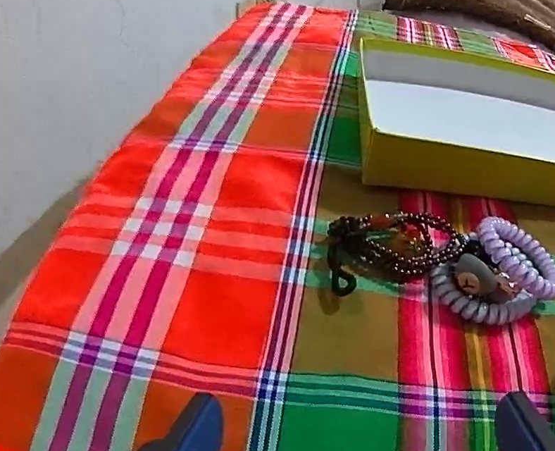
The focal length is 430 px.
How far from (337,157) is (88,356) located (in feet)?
0.560

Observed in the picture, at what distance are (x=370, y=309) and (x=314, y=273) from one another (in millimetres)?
30

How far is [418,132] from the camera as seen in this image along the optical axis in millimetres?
271

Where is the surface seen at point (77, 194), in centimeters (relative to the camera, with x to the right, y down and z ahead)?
(-46.1, -8.1, 92.2)

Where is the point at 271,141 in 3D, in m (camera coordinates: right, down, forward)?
(-0.005, -0.051, 0.261)

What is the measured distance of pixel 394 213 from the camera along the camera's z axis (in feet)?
0.722

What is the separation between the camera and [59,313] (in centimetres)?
17.5

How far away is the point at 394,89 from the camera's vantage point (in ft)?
1.034

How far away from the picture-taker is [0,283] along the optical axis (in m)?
0.783

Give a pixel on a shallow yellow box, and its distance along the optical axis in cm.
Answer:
[503, 164], 20.4 cm

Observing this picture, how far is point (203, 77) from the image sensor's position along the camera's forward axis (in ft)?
1.072

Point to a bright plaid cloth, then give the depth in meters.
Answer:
(236, 249), 0.202 meters

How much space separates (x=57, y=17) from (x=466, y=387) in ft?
2.884

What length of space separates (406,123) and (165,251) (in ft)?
0.584

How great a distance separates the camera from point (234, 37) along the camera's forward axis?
38.9 centimetres

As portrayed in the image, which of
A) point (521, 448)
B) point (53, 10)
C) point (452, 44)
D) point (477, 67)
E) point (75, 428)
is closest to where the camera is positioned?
point (521, 448)

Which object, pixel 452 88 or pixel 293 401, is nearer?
pixel 293 401

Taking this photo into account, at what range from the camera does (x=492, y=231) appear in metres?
0.175

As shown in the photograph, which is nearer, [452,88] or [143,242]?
[143,242]
